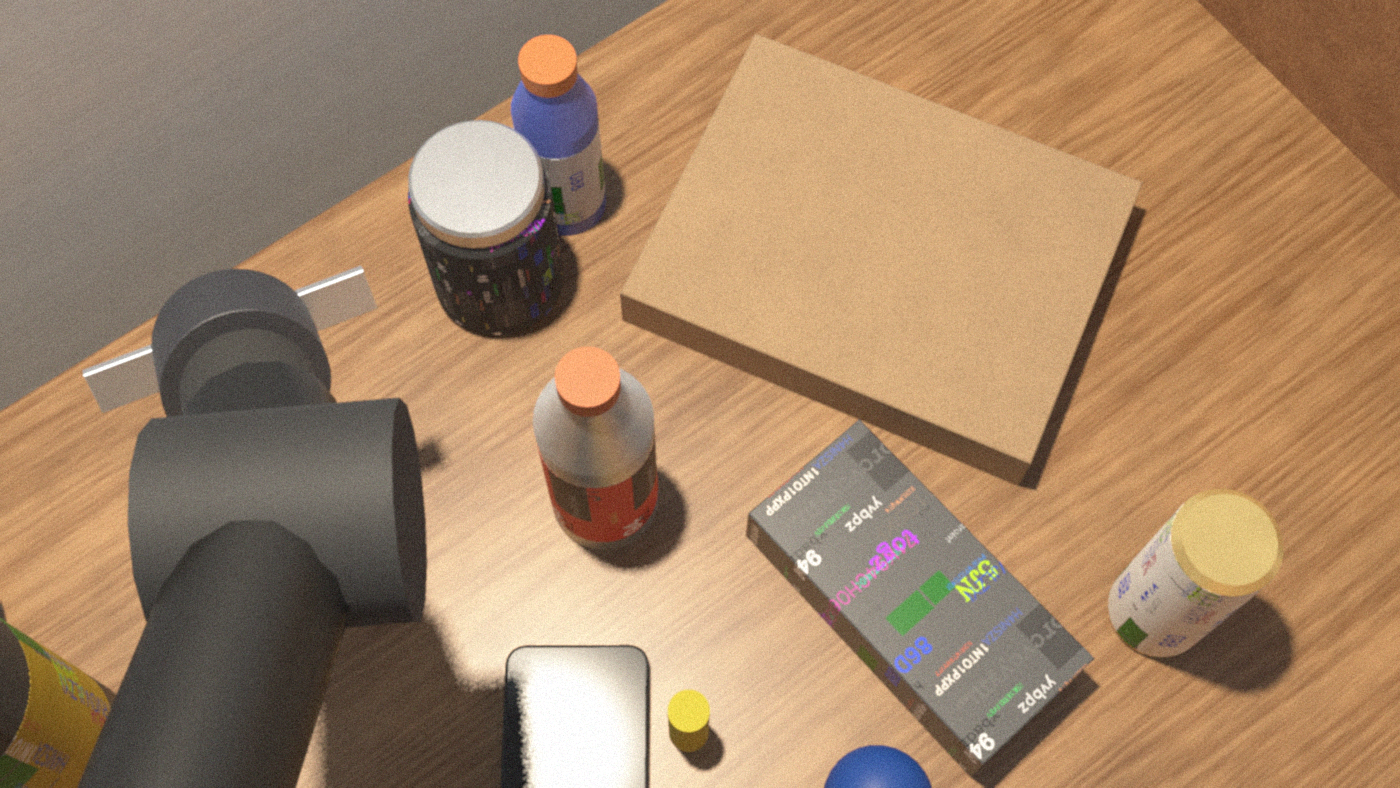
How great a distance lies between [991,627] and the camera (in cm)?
85.0

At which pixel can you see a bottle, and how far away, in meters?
[562,130], 0.876 meters

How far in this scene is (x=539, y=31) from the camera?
1171 mm

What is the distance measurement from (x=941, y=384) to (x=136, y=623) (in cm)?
45.8

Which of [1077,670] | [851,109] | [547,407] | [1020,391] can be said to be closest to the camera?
[547,407]

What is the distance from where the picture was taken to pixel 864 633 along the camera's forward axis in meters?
0.848

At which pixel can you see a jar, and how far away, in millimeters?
[486,226], 844 millimeters

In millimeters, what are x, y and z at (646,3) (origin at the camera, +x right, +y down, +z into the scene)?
(-40, -294, 1233)

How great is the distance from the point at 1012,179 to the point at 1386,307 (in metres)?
0.235

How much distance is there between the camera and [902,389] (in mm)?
903

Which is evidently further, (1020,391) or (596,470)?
(1020,391)

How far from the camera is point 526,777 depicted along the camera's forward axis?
852 millimetres

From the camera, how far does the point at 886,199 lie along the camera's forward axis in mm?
948

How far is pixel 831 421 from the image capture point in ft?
3.073

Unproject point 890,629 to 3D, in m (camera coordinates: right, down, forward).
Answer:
(0.099, 0.122, 0.849)

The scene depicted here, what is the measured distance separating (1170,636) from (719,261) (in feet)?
1.045

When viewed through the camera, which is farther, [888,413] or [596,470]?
[888,413]

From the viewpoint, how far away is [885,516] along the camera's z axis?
87.2 centimetres

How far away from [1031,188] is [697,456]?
9.81 inches
